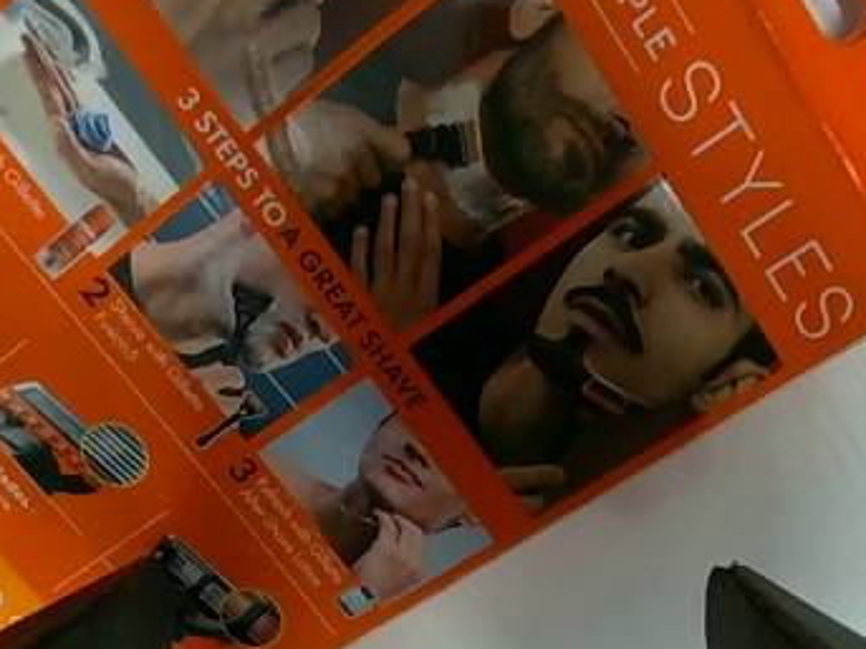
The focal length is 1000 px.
How much further along its pointing direction must the tool tip go to reach the level of the orange pack?
[a] 0.5 inches [b] 0.9 inches
Answer: b
On which side, left or right, of the fingers is the orange pack?
[a] right [b] left
Answer: b
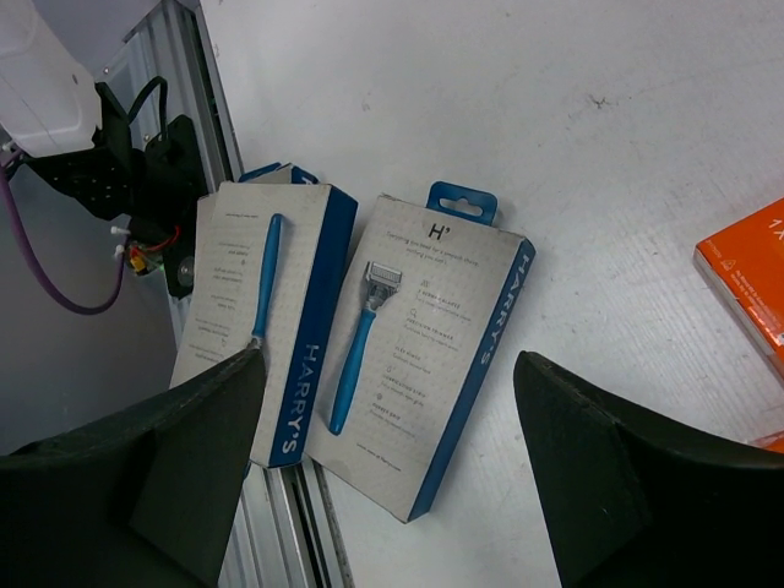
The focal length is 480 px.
How much further along its pointing direction must the tool tip go to reach the level of the orange pack?
[a] 1.8 inches [b] 3.4 inches
Answer: b
On which side, left or right, of the fingers is the orange pack?
[a] left [b] right
Answer: b
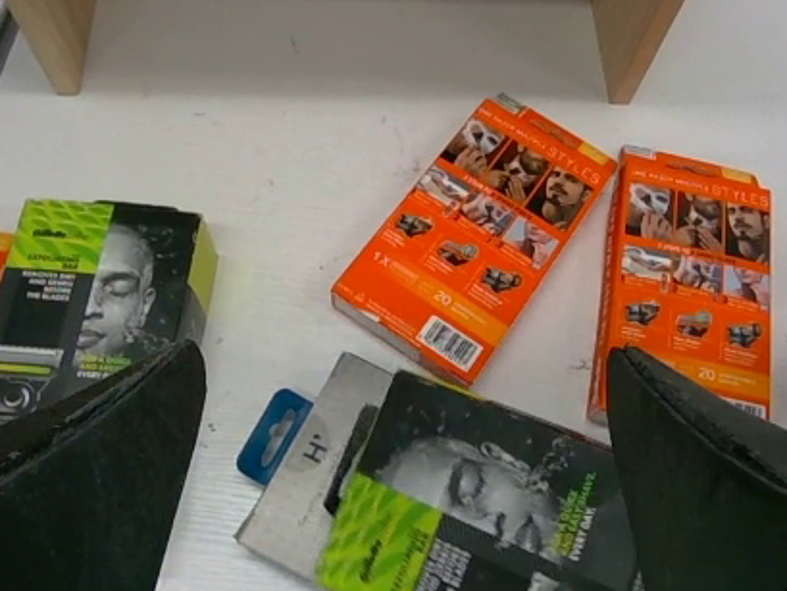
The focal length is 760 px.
How much further along its pointing direction must the tool tip go to reach the level of the orange pack at pixel (456,262)?
[a] 8.3 inches [b] 4.1 inches [c] 16.8 inches [d] 33.9 inches
Answer: a
On which side, left or right, of the fingers is the orange pack at pixel (456,262)?
[a] right [b] left
Answer: a
